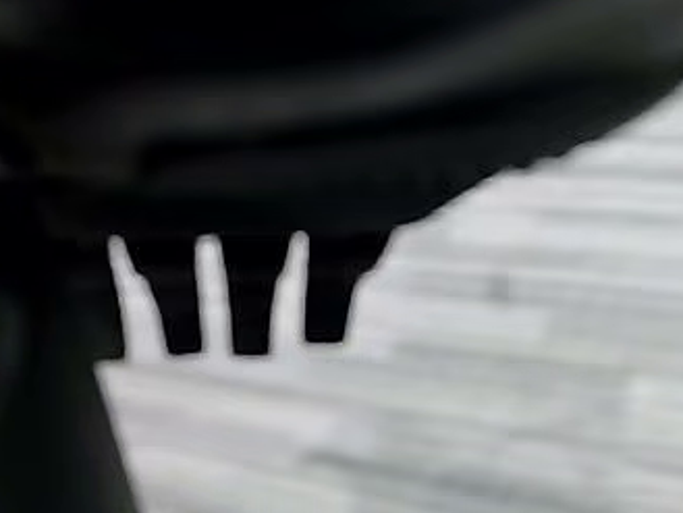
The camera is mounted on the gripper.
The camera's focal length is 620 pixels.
Q1. Would you say the spot at x=657, y=291 lies more than 1200 mm from where the camera is?
A1. no

Q2. Calculate the distance from the spot at x=576, y=499 to the spot at x=490, y=499. Use a full sentence.
A2. A string stretched from the spot at x=576, y=499 to the spot at x=490, y=499 would measure 71 mm.

Q3. What distance separates the spot at x=657, y=291 from the spot at x=648, y=221? Use a full sentence.
A3. From the spot at x=657, y=291 to the spot at x=648, y=221 it is 78 mm.

Q4. What is the depth value of the spot at x=576, y=499? Use a full sentence.
A4. The scene depth at the spot at x=576, y=499 is 572 mm.

Q5. Could you figure out which of the spot at x=648, y=221 and the spot at x=79, y=381 is farther away? Use a full sentence.
A5. Given the spot at x=648, y=221 and the spot at x=79, y=381, the farther one from the lens is the spot at x=648, y=221.

Q6. If I'm looking through this camera, how far away is the spot at x=490, y=499? Use a full sentence.
A6. Seen from the camera, the spot at x=490, y=499 lies at a depth of 582 mm.

Q7. Give the range difference of the spot at x=416, y=306 relative to the spot at x=181, y=343. Use a full sentence.
A7. From the viewpoint, the spot at x=416, y=306 is farther than the spot at x=181, y=343 by approximately 549 mm.

